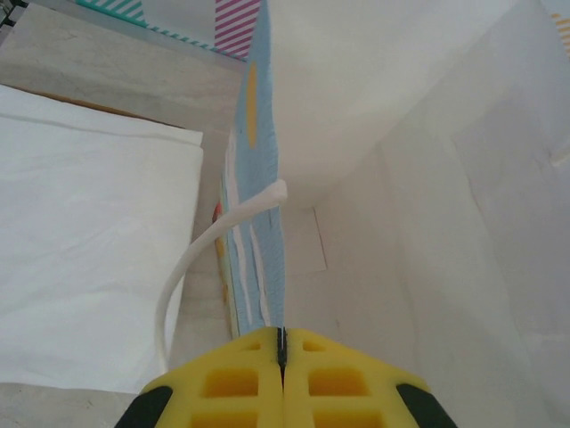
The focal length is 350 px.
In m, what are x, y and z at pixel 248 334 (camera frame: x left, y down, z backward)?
(0.008, 0.029, -0.085)

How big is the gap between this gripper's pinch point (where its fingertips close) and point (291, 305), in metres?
0.262

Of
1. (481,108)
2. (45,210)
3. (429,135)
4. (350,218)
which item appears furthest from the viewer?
(350,218)

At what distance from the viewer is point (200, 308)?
33.2 cm

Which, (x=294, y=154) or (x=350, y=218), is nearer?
(x=294, y=154)

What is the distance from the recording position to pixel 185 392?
60mm

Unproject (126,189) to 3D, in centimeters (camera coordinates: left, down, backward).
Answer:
(12.8, -2.1, -28.9)

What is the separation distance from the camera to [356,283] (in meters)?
0.324

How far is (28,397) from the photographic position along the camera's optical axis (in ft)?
0.938

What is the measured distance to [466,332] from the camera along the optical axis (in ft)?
0.728

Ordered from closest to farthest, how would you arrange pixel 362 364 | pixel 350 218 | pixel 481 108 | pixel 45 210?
pixel 362 364
pixel 481 108
pixel 45 210
pixel 350 218

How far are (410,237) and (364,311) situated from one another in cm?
9.0

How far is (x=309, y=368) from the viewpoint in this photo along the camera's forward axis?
0.068 metres

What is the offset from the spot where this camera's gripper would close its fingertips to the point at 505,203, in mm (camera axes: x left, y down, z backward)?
(-128, -42, -106)

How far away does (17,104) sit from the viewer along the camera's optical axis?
29.5cm

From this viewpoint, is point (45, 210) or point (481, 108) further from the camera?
point (45, 210)

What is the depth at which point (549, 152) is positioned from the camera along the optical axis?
0.177 metres

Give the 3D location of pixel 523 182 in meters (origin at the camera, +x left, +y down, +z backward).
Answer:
(-0.133, -0.018, -0.189)

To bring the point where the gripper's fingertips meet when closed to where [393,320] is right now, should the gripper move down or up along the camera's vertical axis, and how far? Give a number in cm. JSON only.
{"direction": "down", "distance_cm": 5.0}

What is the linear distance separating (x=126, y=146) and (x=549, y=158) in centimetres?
29.7

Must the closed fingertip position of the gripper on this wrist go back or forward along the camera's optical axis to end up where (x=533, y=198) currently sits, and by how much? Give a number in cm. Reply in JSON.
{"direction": "forward", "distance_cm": 9.2}

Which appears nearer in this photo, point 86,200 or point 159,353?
point 159,353

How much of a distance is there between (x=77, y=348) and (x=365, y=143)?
10.51 inches

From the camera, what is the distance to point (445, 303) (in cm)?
23.6

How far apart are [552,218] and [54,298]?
321 mm

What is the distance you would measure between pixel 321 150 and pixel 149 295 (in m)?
0.177
